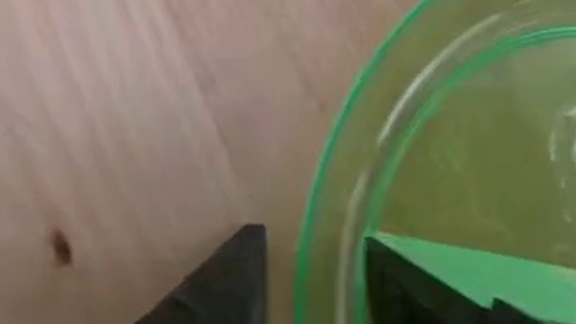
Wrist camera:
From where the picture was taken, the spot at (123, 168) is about 0.10 meters away.
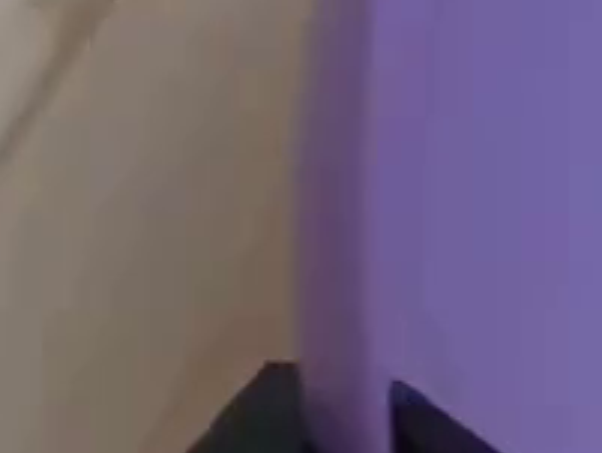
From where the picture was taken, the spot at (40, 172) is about 0.17 meters away.
